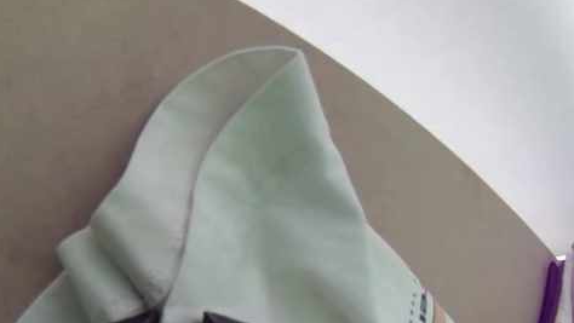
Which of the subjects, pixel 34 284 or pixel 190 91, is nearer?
pixel 34 284

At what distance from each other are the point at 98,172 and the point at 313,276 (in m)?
0.085

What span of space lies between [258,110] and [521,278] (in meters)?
0.412

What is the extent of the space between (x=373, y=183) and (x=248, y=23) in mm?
107

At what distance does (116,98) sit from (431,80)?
0.246 metres

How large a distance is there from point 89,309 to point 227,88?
90 millimetres

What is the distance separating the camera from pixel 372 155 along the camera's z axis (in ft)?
0.768

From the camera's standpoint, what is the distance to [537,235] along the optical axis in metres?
0.492

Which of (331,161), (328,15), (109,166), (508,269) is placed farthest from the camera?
(508,269)

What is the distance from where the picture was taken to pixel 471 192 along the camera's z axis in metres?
0.331

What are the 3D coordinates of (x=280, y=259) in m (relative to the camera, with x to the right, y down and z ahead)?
(-0.002, 0.035, 0.148)

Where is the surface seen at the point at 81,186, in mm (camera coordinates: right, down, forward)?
(-65, 7, 121)

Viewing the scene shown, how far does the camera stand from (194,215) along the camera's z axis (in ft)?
0.414

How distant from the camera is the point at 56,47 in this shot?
0.413 ft

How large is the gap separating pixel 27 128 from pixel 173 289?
0.227ft

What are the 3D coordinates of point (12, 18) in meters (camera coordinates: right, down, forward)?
(-0.091, -0.054, 0.117)

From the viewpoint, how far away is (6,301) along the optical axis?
9.6cm

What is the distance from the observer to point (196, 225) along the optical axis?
4.93 inches

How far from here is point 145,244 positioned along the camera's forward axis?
0.364 ft

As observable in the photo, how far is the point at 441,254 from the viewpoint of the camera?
0.272 meters

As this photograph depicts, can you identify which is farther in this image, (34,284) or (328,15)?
(328,15)

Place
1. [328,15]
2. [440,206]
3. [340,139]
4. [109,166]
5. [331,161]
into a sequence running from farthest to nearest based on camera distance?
[440,206] > [328,15] > [340,139] > [331,161] > [109,166]

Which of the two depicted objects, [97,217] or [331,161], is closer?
[97,217]
